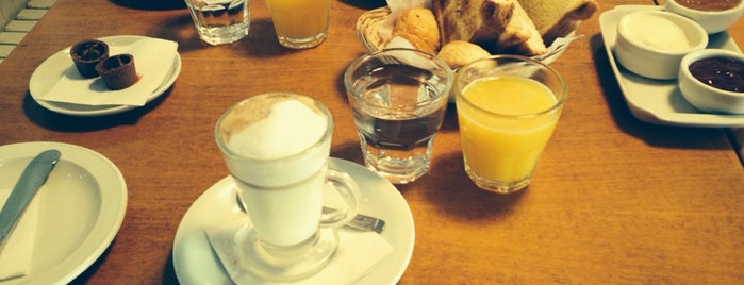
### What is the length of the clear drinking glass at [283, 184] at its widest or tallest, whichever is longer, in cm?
11.7

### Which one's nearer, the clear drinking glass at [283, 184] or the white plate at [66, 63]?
clear drinking glass

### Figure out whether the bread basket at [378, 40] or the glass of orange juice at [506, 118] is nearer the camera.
glass of orange juice

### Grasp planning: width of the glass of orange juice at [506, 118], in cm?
7.5

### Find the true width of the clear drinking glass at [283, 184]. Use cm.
6.8

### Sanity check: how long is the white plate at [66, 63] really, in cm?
13.8

